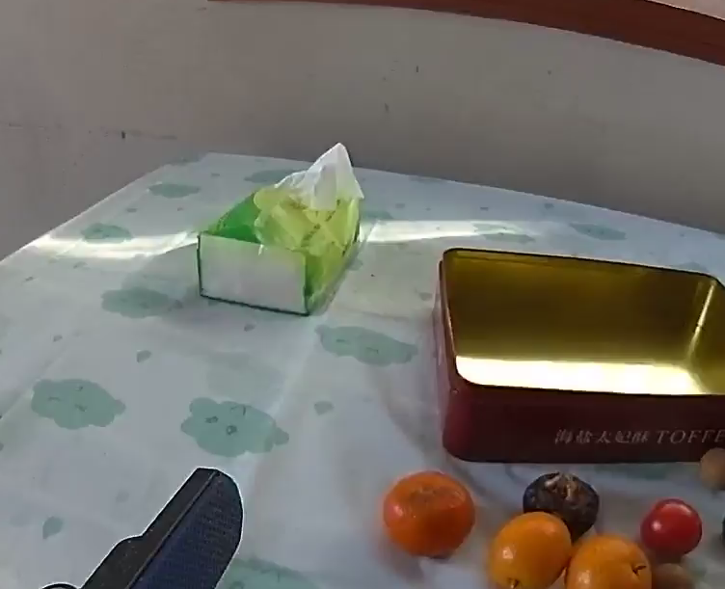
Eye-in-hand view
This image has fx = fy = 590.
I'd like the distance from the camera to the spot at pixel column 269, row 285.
44.2 cm
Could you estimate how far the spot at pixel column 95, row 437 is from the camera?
31.5 cm
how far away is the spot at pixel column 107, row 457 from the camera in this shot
30.3 cm
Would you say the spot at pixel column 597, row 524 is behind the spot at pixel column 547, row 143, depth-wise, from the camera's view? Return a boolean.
false
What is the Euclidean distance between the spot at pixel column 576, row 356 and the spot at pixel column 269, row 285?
23.3 cm
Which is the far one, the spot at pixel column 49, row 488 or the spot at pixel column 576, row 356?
the spot at pixel column 576, row 356
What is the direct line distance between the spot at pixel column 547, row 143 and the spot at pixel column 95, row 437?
71.4 cm
